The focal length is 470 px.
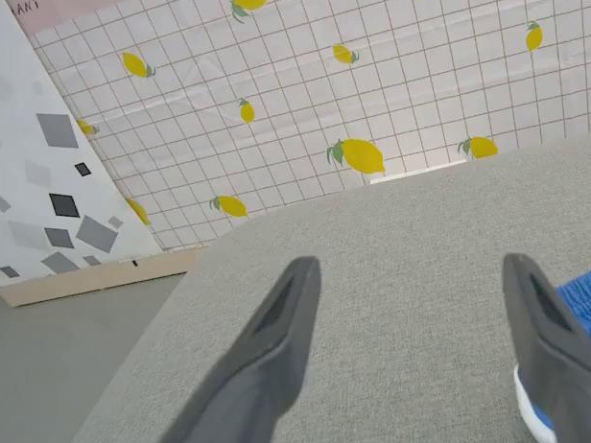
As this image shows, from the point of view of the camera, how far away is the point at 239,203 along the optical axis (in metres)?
1.156

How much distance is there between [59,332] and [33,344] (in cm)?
7.1

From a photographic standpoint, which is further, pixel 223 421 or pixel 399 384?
pixel 399 384

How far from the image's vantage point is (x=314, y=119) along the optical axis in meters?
1.004

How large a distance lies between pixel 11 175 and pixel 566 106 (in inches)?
50.20

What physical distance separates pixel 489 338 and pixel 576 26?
0.800 meters

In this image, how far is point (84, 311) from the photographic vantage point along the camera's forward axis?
135.4 centimetres

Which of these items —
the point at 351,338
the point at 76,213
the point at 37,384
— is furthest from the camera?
the point at 76,213

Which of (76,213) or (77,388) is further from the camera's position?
(76,213)

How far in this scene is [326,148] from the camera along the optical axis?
103.1 cm

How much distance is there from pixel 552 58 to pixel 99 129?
96.5 centimetres

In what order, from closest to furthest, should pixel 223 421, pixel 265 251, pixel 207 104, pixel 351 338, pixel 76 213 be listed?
1. pixel 223 421
2. pixel 351 338
3. pixel 265 251
4. pixel 207 104
5. pixel 76 213

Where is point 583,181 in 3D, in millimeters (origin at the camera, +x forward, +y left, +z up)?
(342, -231, 34)

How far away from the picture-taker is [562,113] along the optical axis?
87.0 cm

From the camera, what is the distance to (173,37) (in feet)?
3.224

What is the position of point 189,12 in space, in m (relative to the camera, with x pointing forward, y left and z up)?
(0.949, 0.195, 0.396)

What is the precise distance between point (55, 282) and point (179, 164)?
1.912 feet

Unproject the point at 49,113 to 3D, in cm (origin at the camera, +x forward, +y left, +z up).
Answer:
(113.3, 52.4, 23.4)

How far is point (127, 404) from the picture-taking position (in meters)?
0.362

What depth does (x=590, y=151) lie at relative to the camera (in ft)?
1.267

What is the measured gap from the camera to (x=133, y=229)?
126.3 centimetres

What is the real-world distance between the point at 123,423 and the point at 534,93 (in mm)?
882

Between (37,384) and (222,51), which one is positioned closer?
(222,51)
